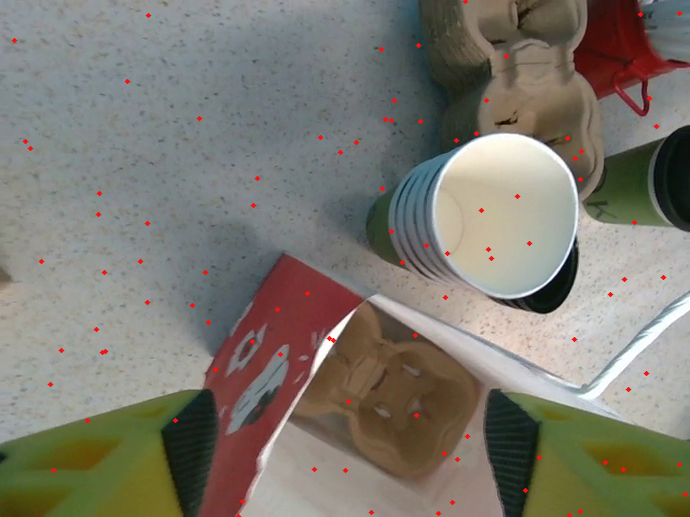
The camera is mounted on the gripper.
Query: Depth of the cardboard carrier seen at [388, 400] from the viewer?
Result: That's 360 millimetres.
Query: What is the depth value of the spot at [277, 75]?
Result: The spot at [277, 75] sits about 359 millimetres away.
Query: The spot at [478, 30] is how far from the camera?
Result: 292 millimetres from the camera.
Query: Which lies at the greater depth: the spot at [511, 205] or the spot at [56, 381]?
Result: Farther: the spot at [56, 381]
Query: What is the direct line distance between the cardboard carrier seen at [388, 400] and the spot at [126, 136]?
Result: Roughly 306 millimetres.
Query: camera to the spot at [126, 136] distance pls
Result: Depth: 332 millimetres.
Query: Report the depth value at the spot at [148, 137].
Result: Maybe 336 millimetres.
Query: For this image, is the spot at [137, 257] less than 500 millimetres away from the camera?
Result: Yes.
